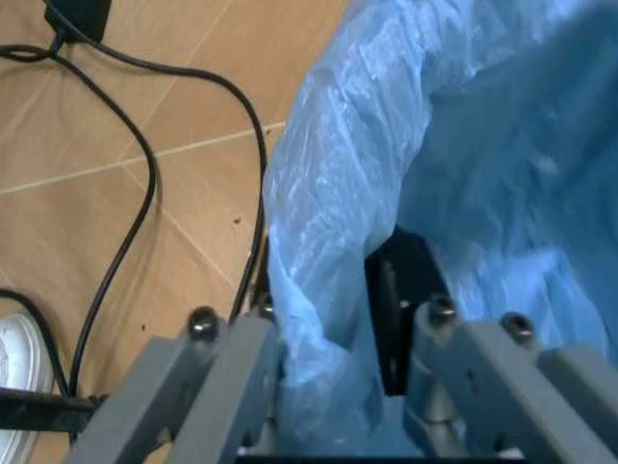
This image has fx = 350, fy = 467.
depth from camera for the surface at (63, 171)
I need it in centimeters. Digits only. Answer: 37.1
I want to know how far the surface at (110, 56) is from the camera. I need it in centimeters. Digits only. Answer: 39.1
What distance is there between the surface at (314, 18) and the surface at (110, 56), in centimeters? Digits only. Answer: 23.5
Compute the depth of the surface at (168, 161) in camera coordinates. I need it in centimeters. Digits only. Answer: 35.9
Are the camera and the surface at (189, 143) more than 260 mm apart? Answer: Yes.
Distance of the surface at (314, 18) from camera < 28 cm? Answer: No.
